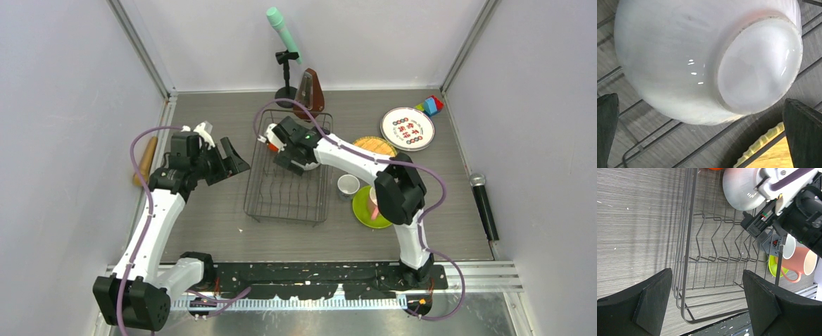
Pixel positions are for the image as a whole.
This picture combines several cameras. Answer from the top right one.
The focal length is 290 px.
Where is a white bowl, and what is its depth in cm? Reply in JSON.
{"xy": [706, 34], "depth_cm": 13.2}
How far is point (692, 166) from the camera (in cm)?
29.3
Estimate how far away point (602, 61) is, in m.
0.200
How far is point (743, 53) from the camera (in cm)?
13.4
